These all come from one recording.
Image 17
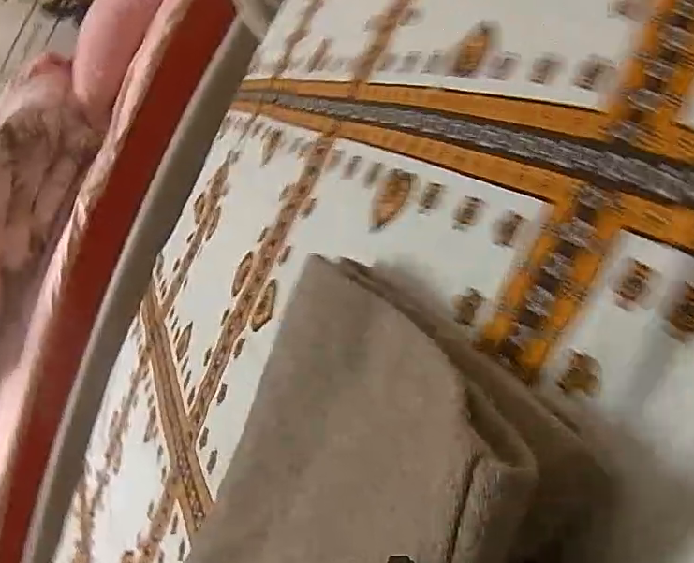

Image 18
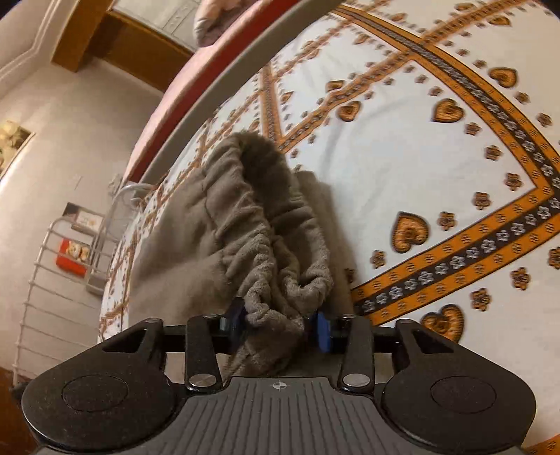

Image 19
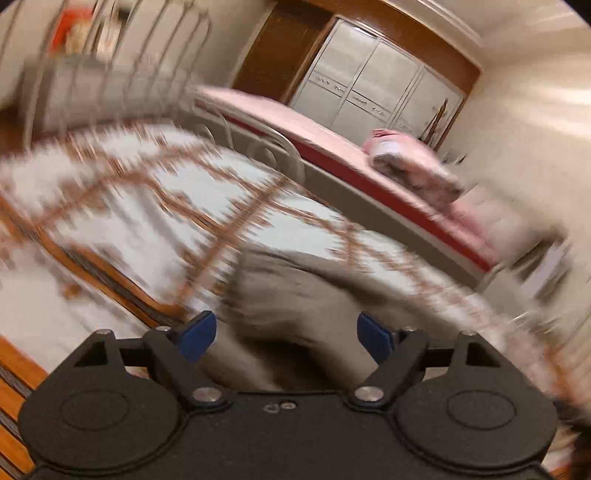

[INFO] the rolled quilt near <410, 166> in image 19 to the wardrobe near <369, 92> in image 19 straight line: 270 cm.
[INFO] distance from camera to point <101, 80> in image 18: 281 cm.
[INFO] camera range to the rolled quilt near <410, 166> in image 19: 127 cm.
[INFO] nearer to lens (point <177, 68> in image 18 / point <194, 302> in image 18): Point <194, 302> in image 18.
